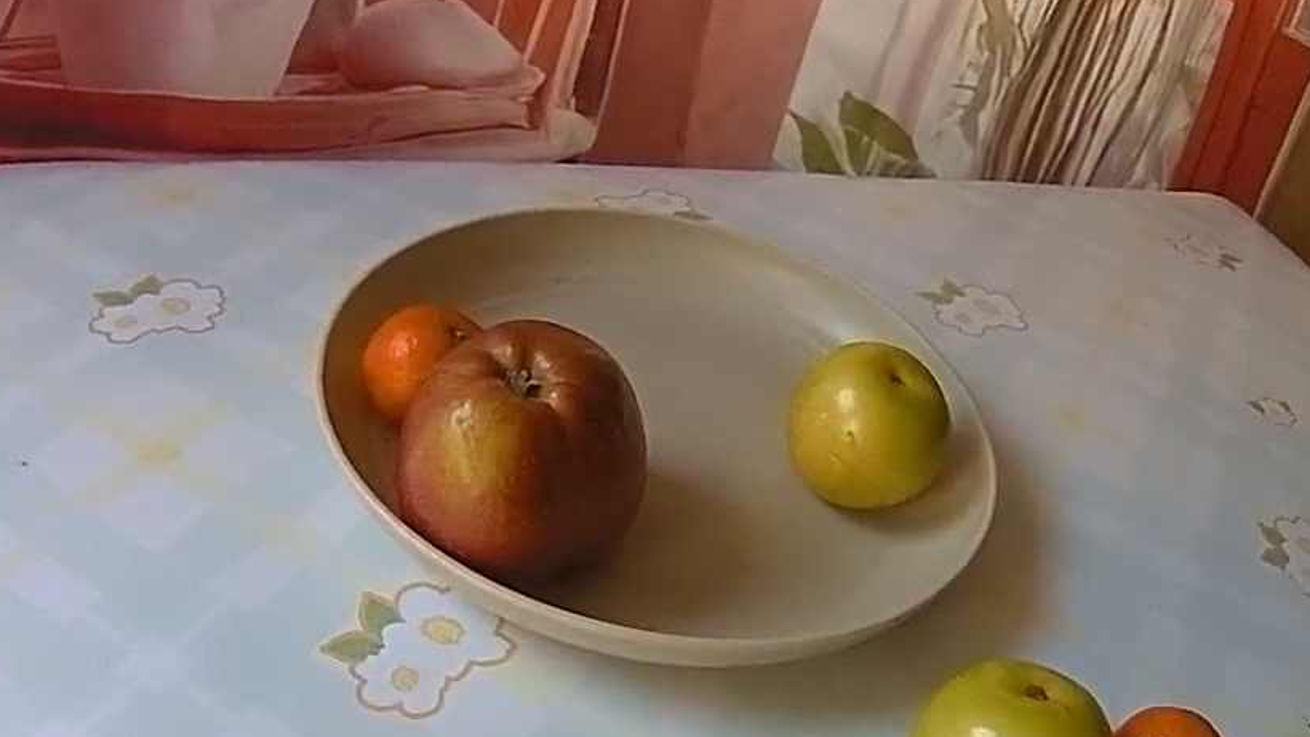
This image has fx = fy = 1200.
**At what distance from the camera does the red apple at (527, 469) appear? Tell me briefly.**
Looks like 263 mm.

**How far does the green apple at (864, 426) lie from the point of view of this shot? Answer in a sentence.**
Its depth is about 322 mm.

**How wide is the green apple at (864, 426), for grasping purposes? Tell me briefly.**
About 47 mm.

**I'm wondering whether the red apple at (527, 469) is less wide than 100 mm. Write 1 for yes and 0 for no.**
1

